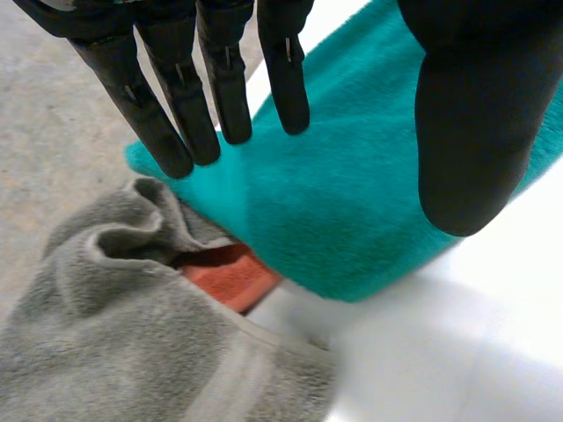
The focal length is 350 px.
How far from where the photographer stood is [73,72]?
1.663ft

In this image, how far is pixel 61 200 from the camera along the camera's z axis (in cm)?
51.0

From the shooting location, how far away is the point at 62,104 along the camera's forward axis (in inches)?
19.79

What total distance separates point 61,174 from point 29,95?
115 millimetres

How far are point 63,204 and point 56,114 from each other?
131mm

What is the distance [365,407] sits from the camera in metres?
0.151

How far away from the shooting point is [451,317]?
14.8 centimetres

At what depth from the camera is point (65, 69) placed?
50.1 centimetres

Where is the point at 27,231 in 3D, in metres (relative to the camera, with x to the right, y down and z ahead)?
(-0.365, 0.025, 0.490)

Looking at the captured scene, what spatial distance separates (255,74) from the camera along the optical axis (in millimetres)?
648

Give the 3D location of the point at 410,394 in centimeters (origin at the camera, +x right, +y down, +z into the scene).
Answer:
(5.4, 7.6, 14.5)

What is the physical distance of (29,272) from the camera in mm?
495

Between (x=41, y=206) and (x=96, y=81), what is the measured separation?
8.06 inches

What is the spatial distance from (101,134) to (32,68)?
4.68 inches
